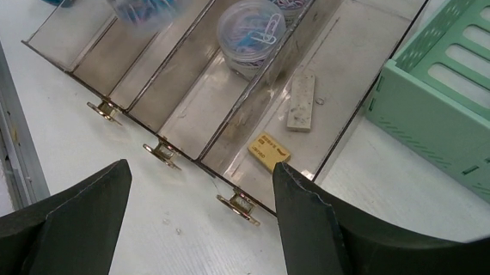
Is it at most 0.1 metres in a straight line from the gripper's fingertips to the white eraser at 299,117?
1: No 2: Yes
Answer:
1
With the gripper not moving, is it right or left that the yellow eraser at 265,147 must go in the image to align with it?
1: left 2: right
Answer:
1
